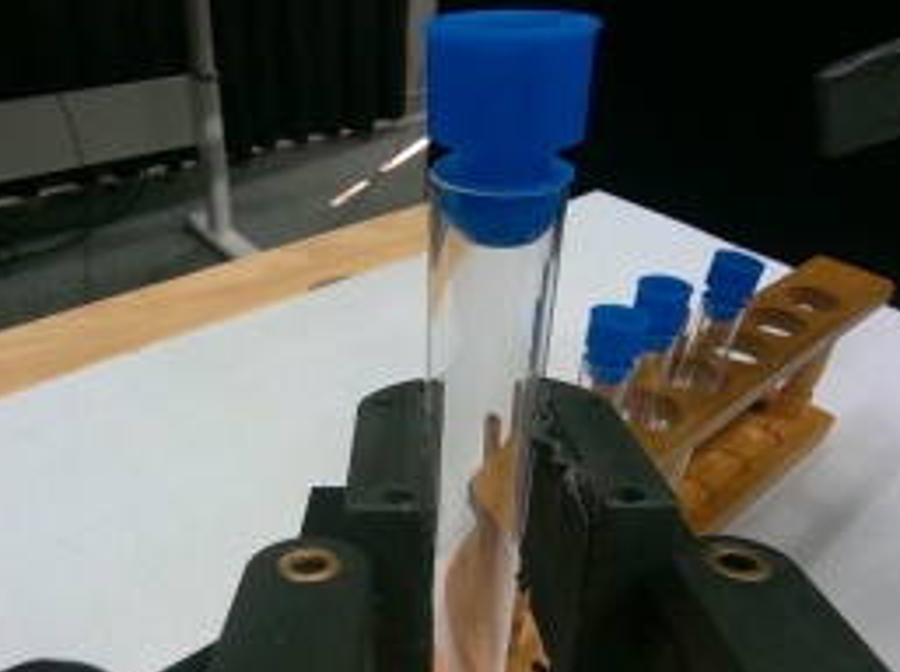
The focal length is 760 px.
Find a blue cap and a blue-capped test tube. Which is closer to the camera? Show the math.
Blue cap: pixel (621, 323), depth ~ 20.8 cm
Blue-capped test tube: pixel (506, 57), depth ~ 5.7 cm
Comparison: 5.7 < 20.8
Answer: blue-capped test tube
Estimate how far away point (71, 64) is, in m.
1.902
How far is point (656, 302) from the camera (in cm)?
22.1
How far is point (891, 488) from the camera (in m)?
0.348
